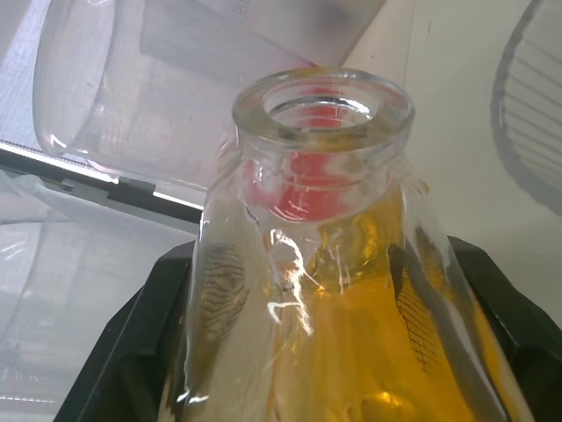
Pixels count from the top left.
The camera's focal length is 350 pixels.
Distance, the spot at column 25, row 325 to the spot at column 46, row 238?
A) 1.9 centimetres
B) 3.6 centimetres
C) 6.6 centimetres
C)
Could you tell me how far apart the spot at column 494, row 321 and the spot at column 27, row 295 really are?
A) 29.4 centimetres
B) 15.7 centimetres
A)
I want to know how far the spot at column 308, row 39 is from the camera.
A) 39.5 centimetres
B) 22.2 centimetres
A)
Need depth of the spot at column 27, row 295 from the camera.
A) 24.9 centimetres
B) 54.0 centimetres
A)
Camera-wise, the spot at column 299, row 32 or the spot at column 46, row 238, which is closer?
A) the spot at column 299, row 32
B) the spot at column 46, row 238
B)
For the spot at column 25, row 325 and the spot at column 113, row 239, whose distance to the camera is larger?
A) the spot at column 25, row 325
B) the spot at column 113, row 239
B)
